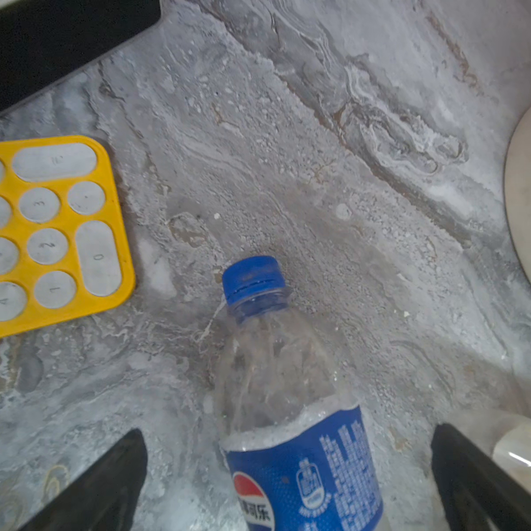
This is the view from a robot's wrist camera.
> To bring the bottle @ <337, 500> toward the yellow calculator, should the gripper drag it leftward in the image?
yes
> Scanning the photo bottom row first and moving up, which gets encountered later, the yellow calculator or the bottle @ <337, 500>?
the yellow calculator
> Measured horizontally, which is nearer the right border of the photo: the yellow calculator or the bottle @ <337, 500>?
the bottle
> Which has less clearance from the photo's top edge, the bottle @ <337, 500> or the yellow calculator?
the yellow calculator
